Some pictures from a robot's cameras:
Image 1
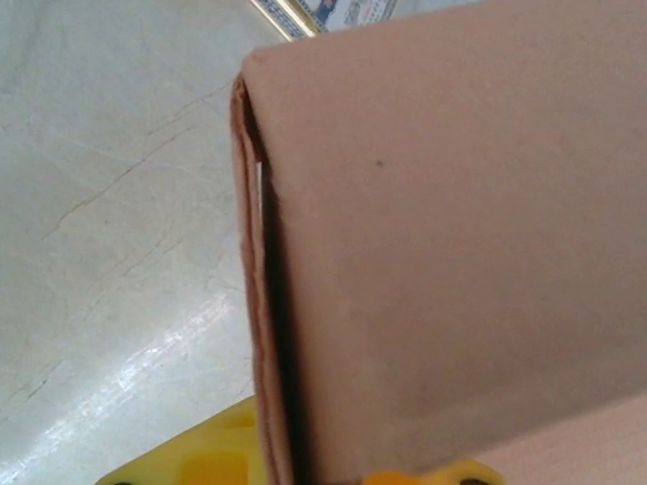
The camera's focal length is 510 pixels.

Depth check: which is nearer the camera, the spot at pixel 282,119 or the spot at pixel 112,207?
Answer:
The spot at pixel 282,119.
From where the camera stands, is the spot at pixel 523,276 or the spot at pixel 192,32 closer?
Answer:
The spot at pixel 523,276.
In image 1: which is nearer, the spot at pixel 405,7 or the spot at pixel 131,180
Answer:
The spot at pixel 131,180.
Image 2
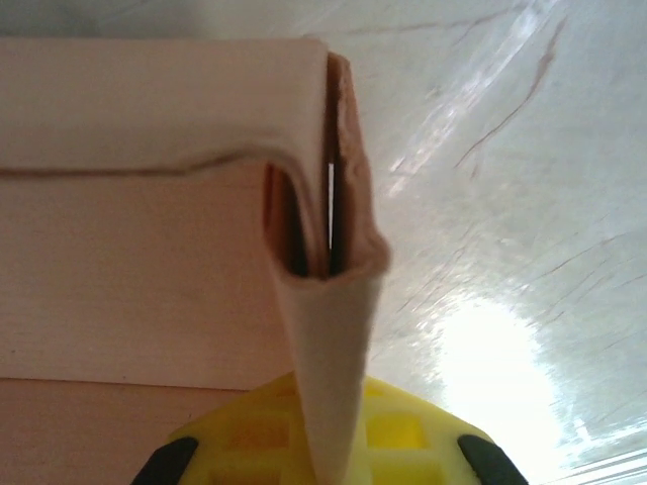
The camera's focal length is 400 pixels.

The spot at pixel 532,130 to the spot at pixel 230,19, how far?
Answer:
~0.06 meters.
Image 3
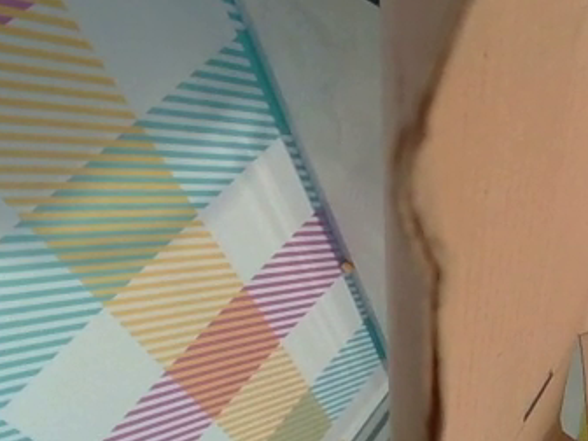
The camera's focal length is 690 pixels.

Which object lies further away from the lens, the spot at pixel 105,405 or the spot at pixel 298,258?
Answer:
The spot at pixel 298,258.
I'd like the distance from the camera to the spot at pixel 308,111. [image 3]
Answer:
~0.45 meters.
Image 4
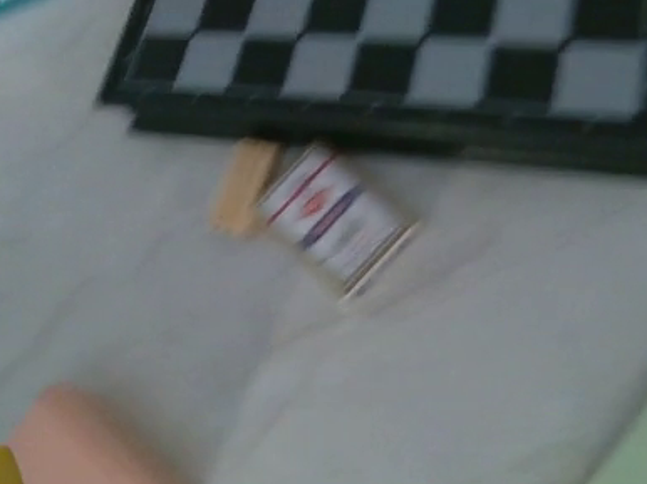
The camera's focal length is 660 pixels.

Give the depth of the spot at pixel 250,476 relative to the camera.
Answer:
~0.37 meters.
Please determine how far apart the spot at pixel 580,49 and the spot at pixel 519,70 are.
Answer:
~0.03 meters.
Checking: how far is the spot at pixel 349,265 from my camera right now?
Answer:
~0.37 meters.
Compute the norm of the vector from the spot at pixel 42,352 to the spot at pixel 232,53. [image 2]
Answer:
~0.10 meters.
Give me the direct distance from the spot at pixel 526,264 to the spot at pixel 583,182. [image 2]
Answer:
~0.03 meters.
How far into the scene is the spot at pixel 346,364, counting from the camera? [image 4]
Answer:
~0.37 meters.
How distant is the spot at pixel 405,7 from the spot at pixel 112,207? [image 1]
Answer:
~0.21 meters.
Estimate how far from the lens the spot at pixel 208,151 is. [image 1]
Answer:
~0.21 meters.
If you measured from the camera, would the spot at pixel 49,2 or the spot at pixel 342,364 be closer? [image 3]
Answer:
The spot at pixel 49,2.
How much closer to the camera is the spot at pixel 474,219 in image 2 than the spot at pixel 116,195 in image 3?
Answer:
0.34 meters.
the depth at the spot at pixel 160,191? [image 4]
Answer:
~0.46 meters.
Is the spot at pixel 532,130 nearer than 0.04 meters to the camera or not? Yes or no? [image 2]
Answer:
No.
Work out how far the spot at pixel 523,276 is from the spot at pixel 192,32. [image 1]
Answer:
~0.19 meters.
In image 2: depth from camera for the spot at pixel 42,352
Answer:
~0.11 meters.
